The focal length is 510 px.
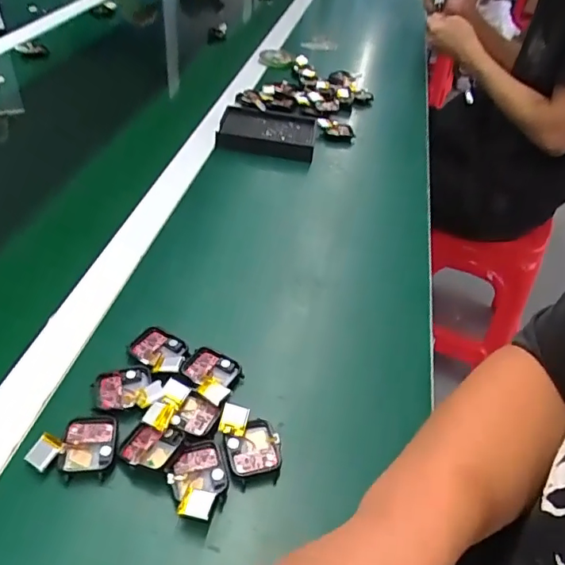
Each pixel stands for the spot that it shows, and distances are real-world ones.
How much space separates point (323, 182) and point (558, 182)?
0.568m

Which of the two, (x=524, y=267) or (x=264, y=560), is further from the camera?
(x=524, y=267)

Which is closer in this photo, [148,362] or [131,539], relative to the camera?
[131,539]

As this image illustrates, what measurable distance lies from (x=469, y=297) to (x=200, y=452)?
1379 millimetres

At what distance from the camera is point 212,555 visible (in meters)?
0.326

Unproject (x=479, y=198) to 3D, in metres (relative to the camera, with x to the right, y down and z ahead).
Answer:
(0.375, -0.159, 0.975)

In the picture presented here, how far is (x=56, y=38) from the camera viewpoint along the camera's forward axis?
1285 mm

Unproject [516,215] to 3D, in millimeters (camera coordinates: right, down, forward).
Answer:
(487, -139, 1065)

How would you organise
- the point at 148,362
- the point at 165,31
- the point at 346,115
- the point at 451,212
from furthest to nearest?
the point at 165,31, the point at 451,212, the point at 346,115, the point at 148,362

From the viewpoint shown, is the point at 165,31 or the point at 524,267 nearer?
the point at 524,267

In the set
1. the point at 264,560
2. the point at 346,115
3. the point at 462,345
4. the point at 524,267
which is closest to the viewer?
the point at 264,560

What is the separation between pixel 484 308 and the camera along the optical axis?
5.328 ft

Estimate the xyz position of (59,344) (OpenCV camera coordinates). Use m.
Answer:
(-0.463, 0.130, 1.067)

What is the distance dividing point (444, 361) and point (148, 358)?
1.060m

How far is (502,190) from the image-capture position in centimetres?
96.0

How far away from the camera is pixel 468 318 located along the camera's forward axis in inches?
63.84

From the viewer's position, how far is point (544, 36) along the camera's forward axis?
34.11 inches

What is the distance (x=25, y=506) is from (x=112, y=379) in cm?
10.4

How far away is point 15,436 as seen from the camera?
41.69 inches

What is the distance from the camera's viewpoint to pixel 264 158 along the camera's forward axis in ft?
2.305

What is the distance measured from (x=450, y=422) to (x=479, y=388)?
1.47 inches

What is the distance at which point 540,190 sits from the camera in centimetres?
101.2

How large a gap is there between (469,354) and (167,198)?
883mm
